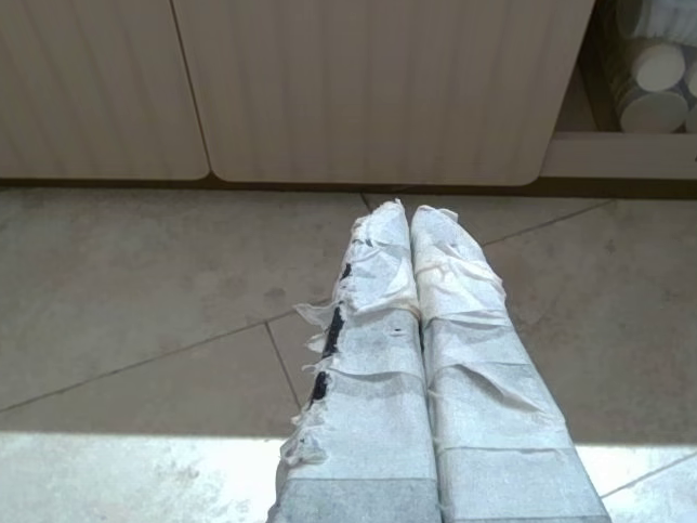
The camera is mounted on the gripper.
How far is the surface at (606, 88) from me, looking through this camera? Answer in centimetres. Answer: 94.6
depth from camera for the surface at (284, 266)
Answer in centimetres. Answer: 91.8
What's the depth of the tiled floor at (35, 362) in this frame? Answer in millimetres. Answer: 830
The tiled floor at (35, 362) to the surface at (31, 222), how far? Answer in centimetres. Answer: 22.4
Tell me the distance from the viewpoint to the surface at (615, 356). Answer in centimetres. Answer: 83.6
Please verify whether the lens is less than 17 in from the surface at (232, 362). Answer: no
